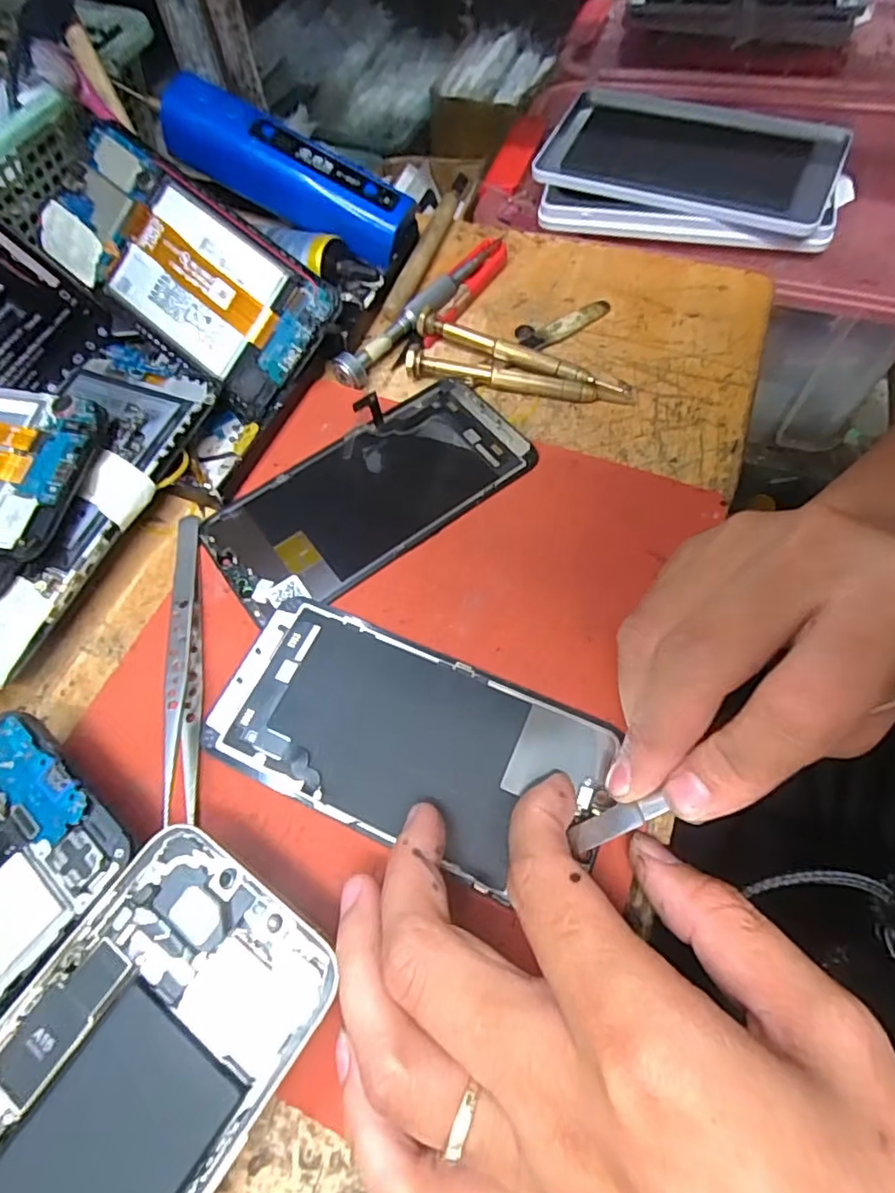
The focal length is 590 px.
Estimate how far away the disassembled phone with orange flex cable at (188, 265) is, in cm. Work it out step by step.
Opposite edges: (63, 190), (302, 369)
Real span ≈ 13.9 cm
Span in the image = √((302 - 63)² + (369 - 190)²) = 299 px
Depth = focal length × real span / span in the image = 590 × 13.9 / 299 = 27.4 cm
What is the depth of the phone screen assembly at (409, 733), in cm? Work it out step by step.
Opposite edges: (255, 638), (597, 805)
Real span ≈ 13.4 cm
Span in the image = √((597 - 255)² + (805 - 638)²) = 381 px
Depth = focal length × real span / span in the image = 590 × 13.4 / 381 = 20.8 cm
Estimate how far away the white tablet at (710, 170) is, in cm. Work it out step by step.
Opposite edges: (535, 157), (840, 207)
Real span ≈ 20.3 cm
Span in the image = √((840 - 535)² + (207 - 157)²) = 309 px
Depth = focal length × real span / span in the image = 590 × 20.3 / 309 = 38.8 cm
